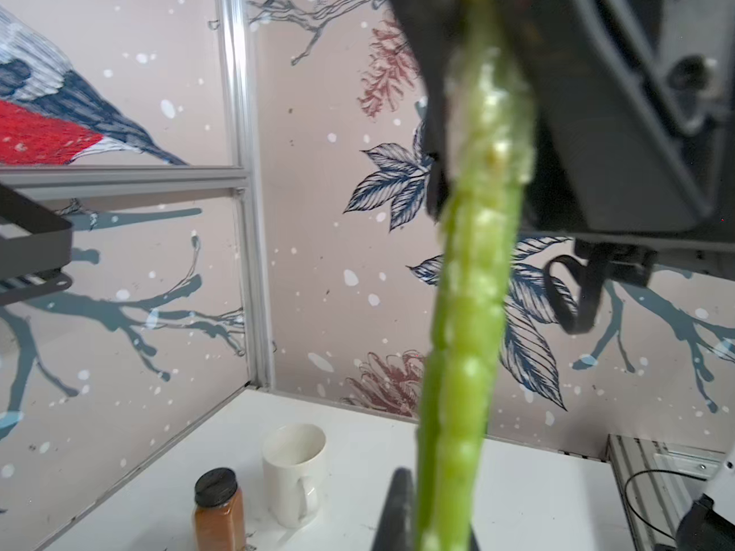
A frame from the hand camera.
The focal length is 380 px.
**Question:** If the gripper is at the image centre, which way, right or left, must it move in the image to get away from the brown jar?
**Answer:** right

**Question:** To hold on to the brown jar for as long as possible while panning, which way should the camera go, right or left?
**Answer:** left

